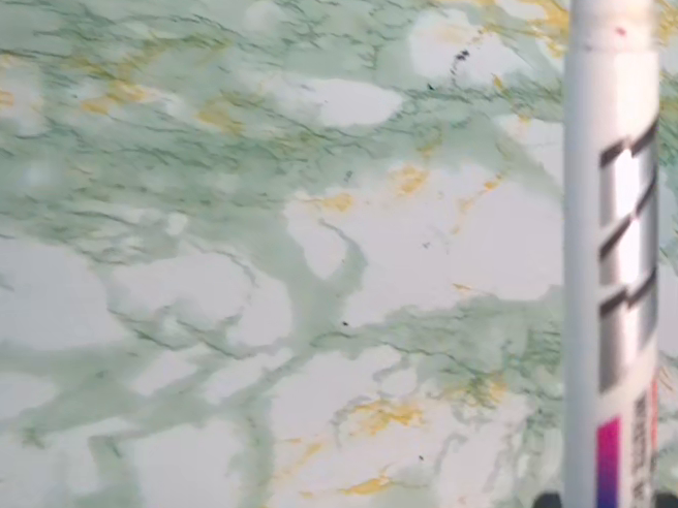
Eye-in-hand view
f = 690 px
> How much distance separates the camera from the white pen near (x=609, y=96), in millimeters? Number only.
60
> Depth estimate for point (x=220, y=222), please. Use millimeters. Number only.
299
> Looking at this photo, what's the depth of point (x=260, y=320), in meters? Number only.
0.290
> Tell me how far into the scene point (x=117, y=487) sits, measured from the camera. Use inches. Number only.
10.6
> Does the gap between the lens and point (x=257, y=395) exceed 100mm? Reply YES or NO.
YES
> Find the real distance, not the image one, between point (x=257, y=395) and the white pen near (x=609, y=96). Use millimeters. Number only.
234
